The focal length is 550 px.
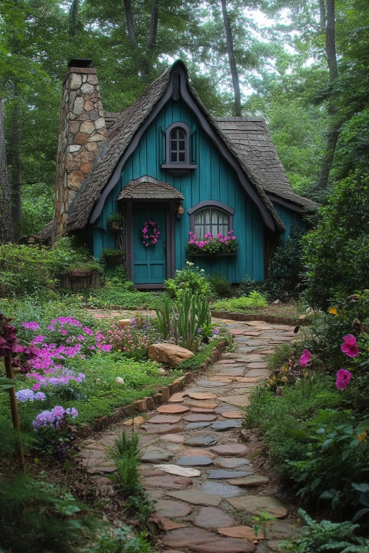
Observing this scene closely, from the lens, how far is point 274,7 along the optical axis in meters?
27.5

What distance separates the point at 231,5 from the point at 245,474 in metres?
25.8

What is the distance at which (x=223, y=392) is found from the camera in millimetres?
5484

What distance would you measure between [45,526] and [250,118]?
16.4 meters

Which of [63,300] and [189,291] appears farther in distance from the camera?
[63,300]

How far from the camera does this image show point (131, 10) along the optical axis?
2345 cm

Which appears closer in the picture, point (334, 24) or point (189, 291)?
point (189, 291)

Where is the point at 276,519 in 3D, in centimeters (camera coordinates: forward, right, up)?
(294, 49, -129)

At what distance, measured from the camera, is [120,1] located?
22891 millimetres

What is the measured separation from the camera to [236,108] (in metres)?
24.0

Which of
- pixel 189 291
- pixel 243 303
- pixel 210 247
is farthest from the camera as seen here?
pixel 210 247

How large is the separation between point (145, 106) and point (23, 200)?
18798mm

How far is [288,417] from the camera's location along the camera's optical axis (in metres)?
3.90

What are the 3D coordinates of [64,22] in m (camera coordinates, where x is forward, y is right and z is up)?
(22.45, -4.88, 10.31)

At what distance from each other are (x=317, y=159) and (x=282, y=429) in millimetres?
23259

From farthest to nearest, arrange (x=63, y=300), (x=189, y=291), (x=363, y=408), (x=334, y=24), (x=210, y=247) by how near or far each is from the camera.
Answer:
(x=334, y=24), (x=210, y=247), (x=63, y=300), (x=189, y=291), (x=363, y=408)

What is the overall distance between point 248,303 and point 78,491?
8.92 meters

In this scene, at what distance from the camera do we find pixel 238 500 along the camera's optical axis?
316cm

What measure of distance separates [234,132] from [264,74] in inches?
772

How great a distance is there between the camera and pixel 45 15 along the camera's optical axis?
83.4 ft

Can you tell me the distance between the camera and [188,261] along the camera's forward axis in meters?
13.7

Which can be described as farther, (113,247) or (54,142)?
(54,142)

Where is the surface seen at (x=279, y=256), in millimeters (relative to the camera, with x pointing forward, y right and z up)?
(13844, 2372, 489)
